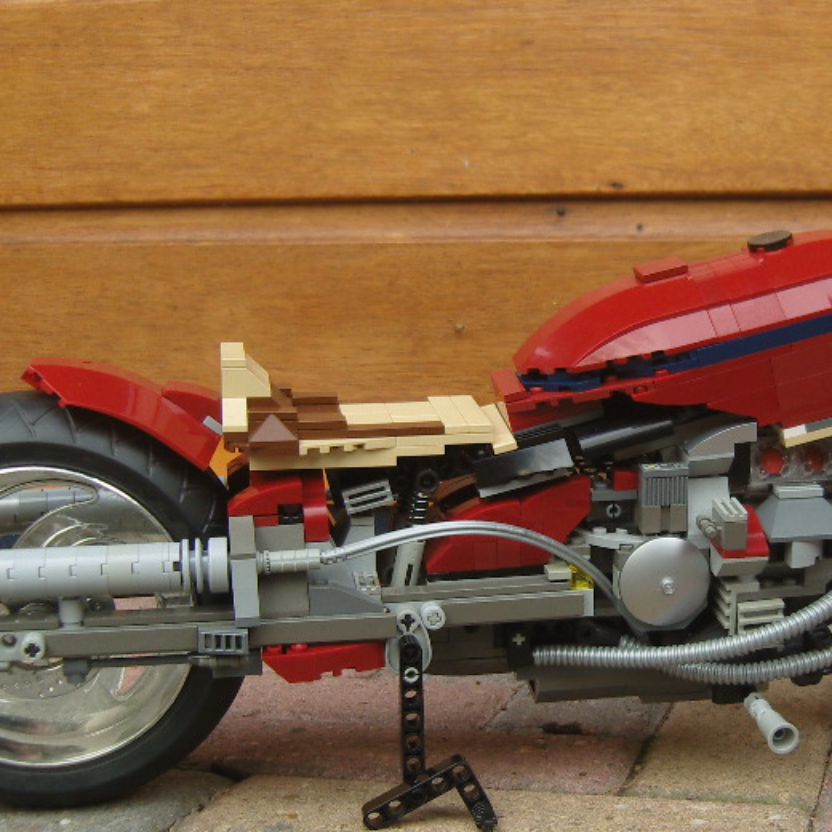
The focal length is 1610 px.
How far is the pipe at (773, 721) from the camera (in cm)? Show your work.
Opposite edges: (742, 701), (795, 750)
Real size ≈ 2.5 cm
Size in the image = sqrt((795 - 742)^2 + (750 - 701)^2) = 72 px
Distance = focal length * real size / size in the image = 1610 * 2.5 / 72 = 55.9 cm
